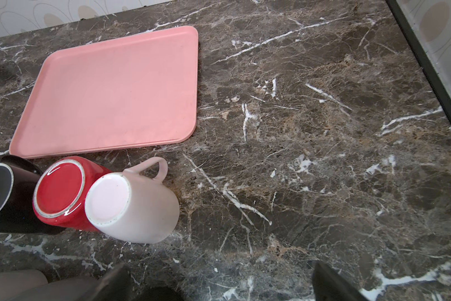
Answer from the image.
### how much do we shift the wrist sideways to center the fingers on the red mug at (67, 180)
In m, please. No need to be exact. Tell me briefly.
Roughly 0.19m left for the red mug at (67, 180).

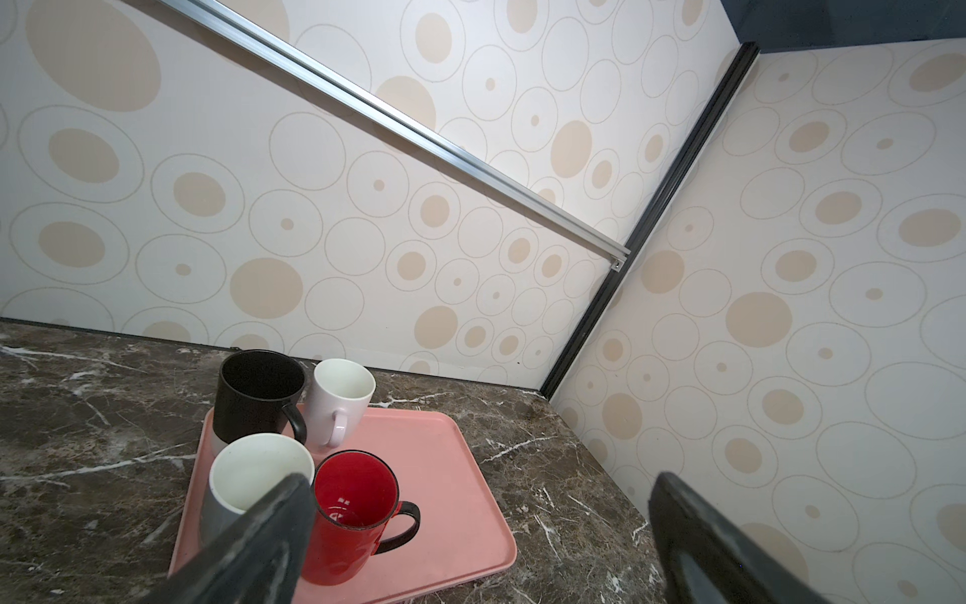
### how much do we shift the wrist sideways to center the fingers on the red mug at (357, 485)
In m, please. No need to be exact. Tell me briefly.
Roughly 0.14m left for the red mug at (357, 485).

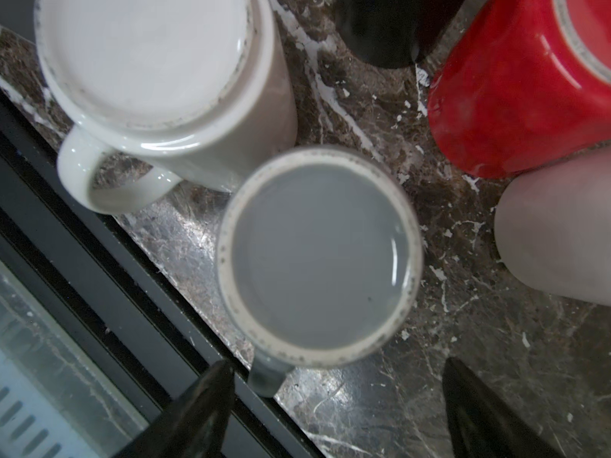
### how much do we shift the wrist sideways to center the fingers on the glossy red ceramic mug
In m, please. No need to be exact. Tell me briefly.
Roughly 0.08m right for the glossy red ceramic mug.

